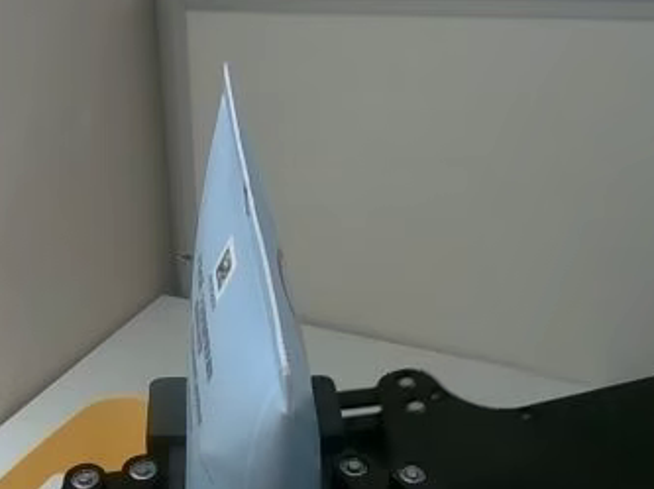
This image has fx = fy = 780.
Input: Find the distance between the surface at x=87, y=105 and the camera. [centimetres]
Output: 73.7 centimetres
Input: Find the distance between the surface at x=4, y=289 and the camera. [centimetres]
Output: 67.5 centimetres
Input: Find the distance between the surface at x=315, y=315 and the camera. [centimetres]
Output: 87.9 centimetres
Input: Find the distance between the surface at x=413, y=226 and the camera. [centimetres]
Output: 80.3 centimetres
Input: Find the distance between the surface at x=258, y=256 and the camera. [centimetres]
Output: 14.3 centimetres
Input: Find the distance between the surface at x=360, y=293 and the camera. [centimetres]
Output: 84.9 centimetres
